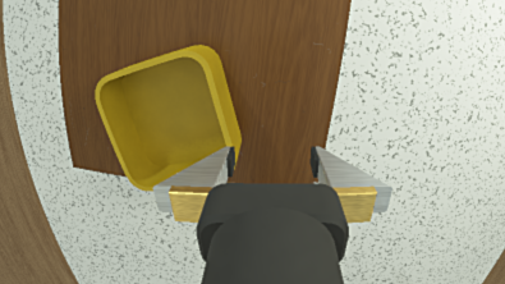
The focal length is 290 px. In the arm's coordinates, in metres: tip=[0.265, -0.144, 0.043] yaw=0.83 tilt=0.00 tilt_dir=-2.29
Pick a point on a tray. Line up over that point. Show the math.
Tray: at (168, 114)
Where the gripper would land: (273, 96)
Gap right in the image ≈ -0.116 m
Gap up in the image ≈ -0.019 m
Image right, in the arm's axes = (cos(yaw), sin(yaw)) = (cos(0.83), sin(0.83)) = (0.675, 0.738)
Image up, in the arm's axes = (-sin(yaw), cos(yaw)) = (-0.738, 0.675)
Move = gap right × image right + gap up × image up = -0.116 × (0.675, 0.738) + (-0.019) × (-0.738, 0.675) = (-0.064, -0.098) m
Target = tip + move = (0.265, -0.144) + (-0.064, -0.098) = (0.201, -0.242) m
Distance to move = √((-0.064)² + (-0.098)²) = 0.117 m
Already lined up (within 0.02 m)? 0.117 ≥ 0.02, so no
